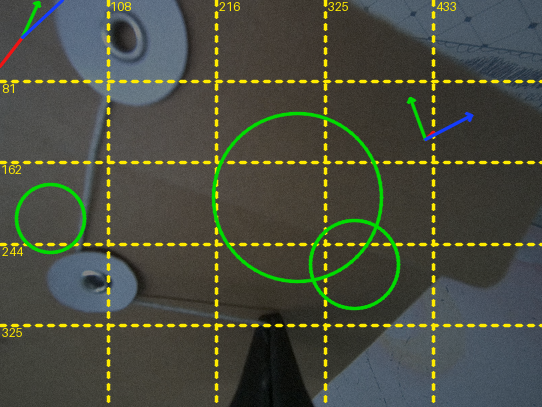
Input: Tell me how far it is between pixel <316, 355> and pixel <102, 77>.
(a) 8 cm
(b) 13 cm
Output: b
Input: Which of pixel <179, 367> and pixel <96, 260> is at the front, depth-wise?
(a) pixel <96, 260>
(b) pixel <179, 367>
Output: a
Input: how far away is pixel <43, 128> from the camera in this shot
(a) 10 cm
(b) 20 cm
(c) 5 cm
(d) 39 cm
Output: c
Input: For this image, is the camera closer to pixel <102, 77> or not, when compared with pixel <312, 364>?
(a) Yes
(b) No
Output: a
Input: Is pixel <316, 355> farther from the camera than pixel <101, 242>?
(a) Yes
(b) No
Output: a
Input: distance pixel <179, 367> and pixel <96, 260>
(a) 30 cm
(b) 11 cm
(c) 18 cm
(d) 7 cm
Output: d
